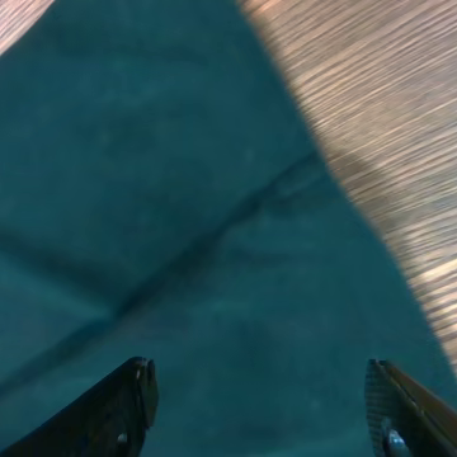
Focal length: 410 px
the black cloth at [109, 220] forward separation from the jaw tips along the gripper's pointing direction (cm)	11
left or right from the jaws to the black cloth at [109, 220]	left
